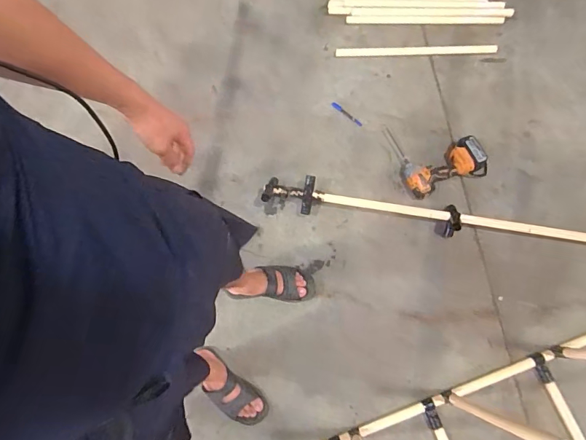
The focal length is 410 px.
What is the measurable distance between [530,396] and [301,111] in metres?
1.180

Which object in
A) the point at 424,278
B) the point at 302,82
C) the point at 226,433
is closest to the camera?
the point at 226,433

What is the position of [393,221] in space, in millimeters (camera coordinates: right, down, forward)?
(335, 6, 1384)

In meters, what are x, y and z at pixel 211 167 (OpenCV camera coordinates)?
(-0.276, -0.179, 1.405)

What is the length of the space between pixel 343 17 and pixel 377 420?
1420 mm

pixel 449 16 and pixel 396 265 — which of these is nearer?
pixel 396 265

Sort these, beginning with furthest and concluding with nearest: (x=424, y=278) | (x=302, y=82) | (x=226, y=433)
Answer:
(x=302, y=82), (x=424, y=278), (x=226, y=433)

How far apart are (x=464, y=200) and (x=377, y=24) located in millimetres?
754

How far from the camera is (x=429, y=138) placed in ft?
4.742

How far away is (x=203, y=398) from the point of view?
1228 millimetres

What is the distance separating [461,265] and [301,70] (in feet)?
2.954

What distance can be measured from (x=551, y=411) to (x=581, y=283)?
408mm

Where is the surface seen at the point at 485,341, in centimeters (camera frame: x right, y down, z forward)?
(59.4, 37.3, 127.8)

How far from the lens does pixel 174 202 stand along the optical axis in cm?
53.6

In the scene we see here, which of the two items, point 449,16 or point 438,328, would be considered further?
point 449,16

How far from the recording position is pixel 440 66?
5.042 feet

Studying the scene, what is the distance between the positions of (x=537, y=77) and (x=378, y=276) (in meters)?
0.967

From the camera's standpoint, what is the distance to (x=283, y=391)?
4.111ft

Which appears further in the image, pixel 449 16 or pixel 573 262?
pixel 449 16

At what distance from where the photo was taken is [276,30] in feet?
5.304

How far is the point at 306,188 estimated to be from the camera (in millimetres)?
1340

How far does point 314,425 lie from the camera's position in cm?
122.1

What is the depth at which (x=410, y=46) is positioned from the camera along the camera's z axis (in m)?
1.553
